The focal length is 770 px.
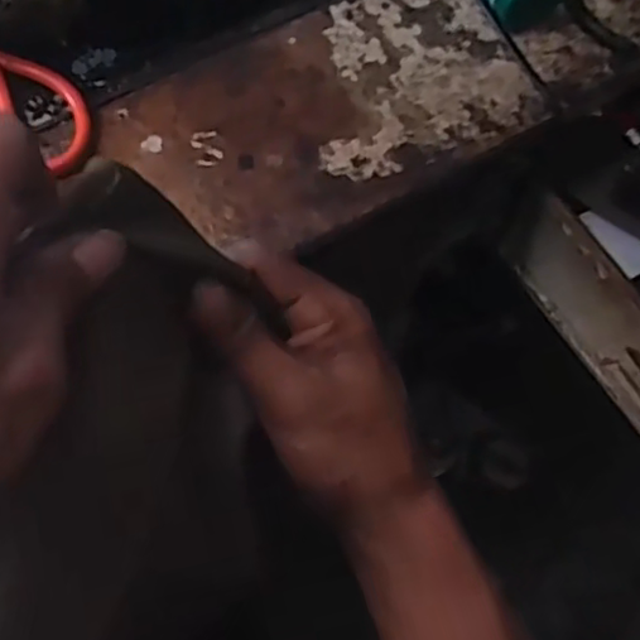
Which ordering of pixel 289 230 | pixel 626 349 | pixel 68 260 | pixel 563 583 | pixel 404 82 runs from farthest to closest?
pixel 563 583
pixel 626 349
pixel 404 82
pixel 289 230
pixel 68 260

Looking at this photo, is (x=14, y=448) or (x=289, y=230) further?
(x=289, y=230)

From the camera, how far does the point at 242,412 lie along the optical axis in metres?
0.303

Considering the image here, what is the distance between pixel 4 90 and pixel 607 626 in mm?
1040

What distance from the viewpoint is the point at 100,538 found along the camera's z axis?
24.6cm

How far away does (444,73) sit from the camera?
494 mm

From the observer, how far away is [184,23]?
0.489 m

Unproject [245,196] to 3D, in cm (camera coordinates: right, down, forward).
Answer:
(-4.4, -7.2, 44.2)

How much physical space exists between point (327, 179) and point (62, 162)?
154 millimetres

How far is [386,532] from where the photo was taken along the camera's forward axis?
0.319m

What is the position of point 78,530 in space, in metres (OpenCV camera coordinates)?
(-0.077, 0.067, 0.243)

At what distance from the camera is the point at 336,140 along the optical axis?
464 millimetres

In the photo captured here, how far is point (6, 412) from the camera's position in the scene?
0.632 ft

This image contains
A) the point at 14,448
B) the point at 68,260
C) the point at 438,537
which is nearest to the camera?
the point at 14,448

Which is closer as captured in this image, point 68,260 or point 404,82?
point 68,260

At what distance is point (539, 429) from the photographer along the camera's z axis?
1.162 m

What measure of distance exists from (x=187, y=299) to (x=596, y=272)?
13.66 inches

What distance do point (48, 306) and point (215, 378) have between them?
0.289 ft

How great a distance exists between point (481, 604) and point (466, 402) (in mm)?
844

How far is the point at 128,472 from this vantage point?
0.250 m

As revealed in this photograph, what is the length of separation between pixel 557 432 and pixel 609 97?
0.725 m

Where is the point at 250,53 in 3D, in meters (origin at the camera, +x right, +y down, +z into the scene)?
(-0.045, -0.171, 0.488)

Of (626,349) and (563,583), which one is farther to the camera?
(563,583)
